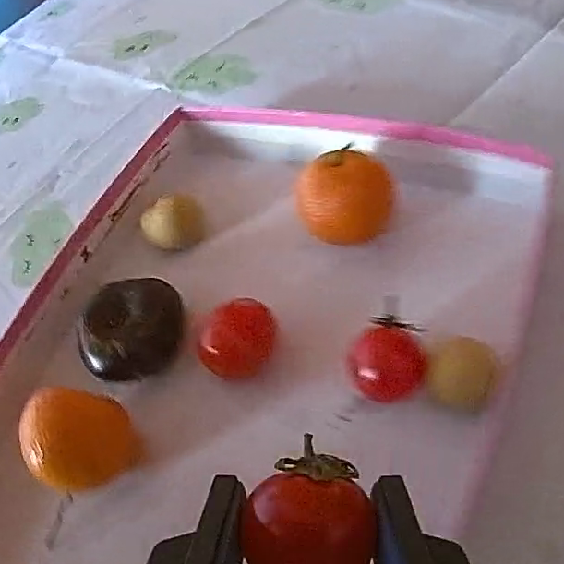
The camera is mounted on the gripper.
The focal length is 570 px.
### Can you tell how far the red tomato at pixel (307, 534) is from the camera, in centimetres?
The camera is 10.2 cm from the red tomato at pixel (307, 534).

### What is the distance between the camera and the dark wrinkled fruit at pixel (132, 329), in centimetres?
Estimated at 20.3 cm.

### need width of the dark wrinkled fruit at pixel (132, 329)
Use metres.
I'd estimate 0.043 m.

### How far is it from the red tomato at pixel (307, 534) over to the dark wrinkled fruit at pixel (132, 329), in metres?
~0.127 m

